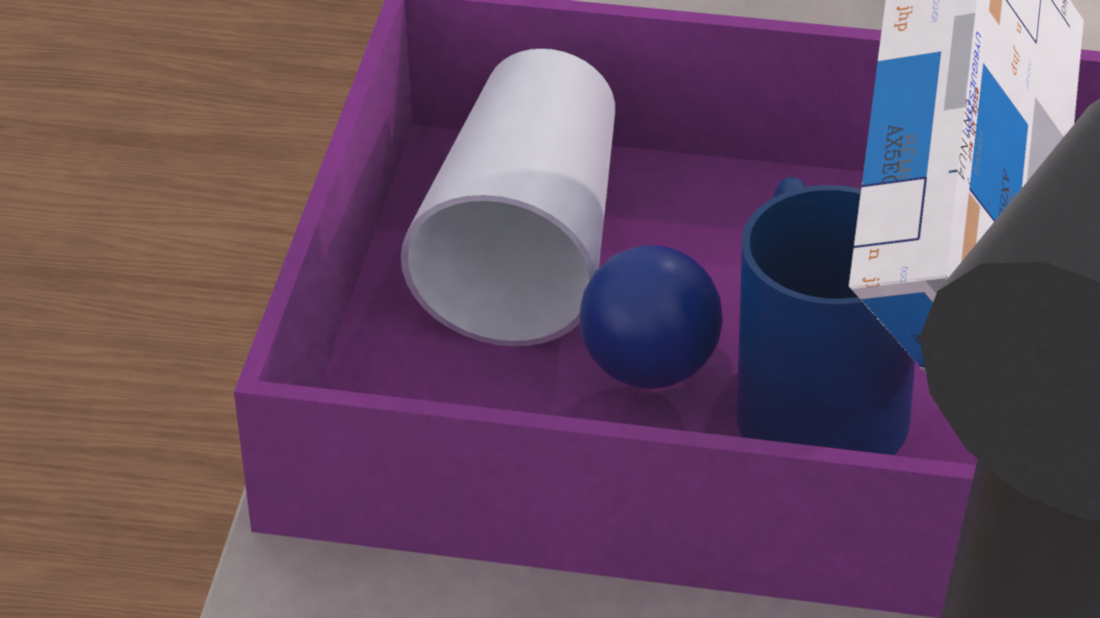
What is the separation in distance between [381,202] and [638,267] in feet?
0.55

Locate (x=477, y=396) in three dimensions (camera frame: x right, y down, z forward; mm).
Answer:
(-29, 35, 1226)

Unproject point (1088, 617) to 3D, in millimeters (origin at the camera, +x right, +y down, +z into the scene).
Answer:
(137, 79, 775)

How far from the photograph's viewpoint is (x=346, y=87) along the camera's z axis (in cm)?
290.2

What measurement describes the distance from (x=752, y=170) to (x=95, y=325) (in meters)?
1.42

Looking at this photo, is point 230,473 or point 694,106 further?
point 230,473

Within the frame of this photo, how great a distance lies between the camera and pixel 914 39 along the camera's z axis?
112.2cm

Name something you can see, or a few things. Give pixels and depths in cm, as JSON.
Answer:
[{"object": "box", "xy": [955, 139], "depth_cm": 109.1}, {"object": "ball", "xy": [650, 317], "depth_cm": 117.4}]

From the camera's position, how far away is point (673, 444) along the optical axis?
1.10 m

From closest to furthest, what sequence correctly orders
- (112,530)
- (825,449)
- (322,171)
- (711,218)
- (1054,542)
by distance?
(1054,542)
(825,449)
(322,171)
(711,218)
(112,530)

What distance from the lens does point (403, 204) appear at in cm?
131.6

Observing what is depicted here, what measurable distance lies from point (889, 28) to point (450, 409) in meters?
0.22

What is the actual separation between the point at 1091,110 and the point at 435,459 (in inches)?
16.90

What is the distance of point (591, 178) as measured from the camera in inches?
48.65

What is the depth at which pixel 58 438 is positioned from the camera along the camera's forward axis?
2.55m

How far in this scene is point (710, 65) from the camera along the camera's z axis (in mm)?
1303

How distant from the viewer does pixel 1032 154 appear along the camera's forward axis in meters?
1.15

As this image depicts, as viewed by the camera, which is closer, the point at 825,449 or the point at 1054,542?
the point at 1054,542
